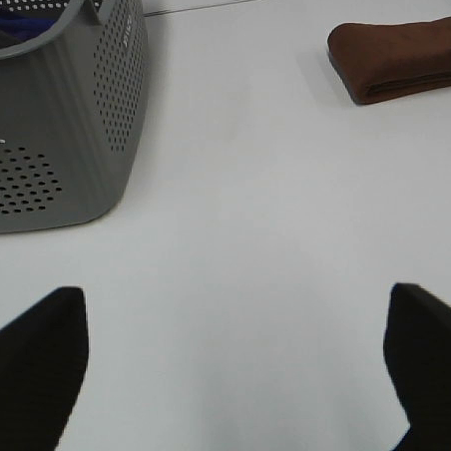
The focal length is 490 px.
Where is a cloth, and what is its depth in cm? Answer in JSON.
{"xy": [384, 62], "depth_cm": 51.6}
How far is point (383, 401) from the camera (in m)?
0.343
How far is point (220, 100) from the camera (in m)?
0.566
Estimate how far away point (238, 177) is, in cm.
48.7
